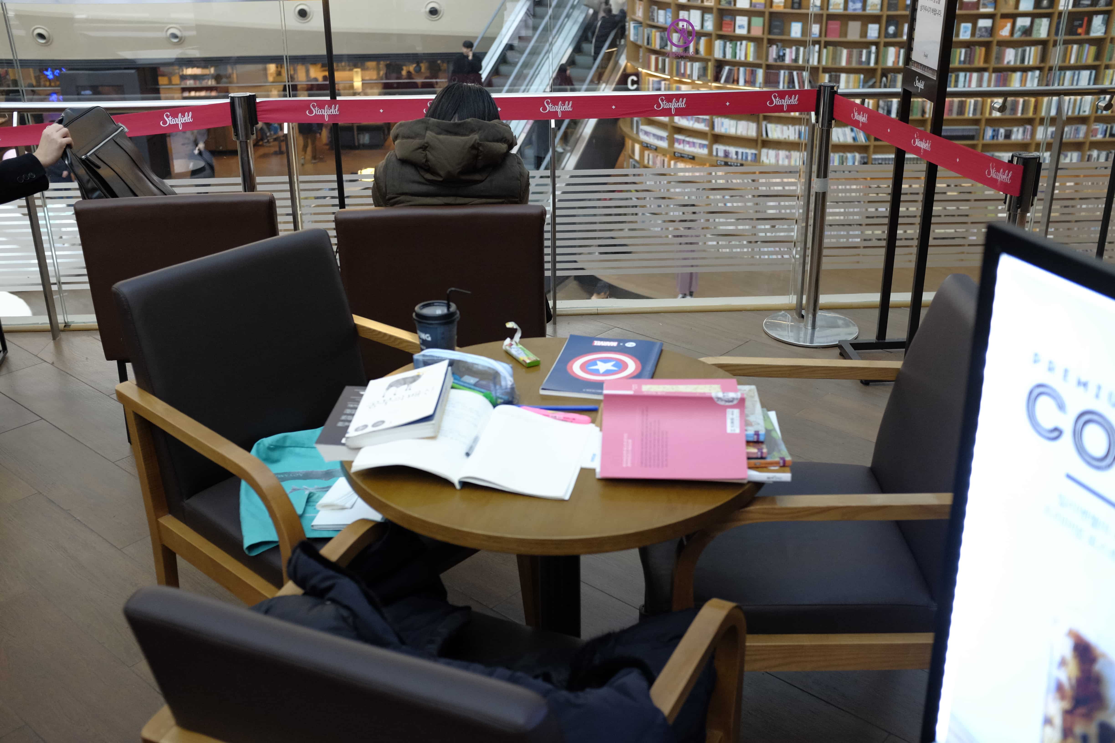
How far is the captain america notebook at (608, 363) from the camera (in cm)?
179.2
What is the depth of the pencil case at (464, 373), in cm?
160.5
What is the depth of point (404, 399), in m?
1.478
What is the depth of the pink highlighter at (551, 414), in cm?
157.2
